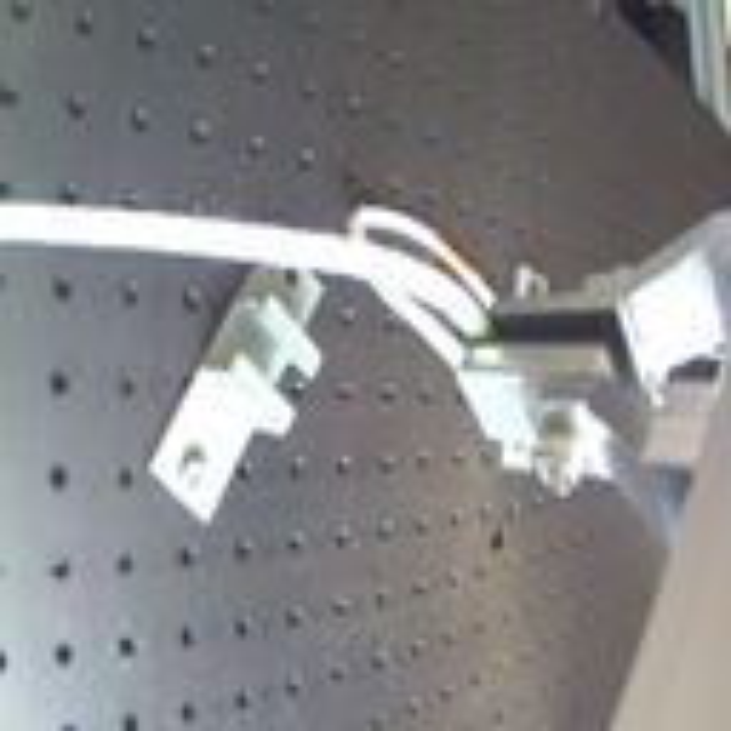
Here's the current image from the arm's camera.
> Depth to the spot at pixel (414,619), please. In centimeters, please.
29.3cm, roughly.
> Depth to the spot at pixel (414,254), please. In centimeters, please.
29.0cm, roughly.
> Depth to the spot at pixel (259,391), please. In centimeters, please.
20.8cm, roughly.
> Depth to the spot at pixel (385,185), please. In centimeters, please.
27.9cm, roughly.
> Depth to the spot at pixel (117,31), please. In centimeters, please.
19.9cm, roughly.
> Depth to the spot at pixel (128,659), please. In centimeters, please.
20.4cm, roughly.
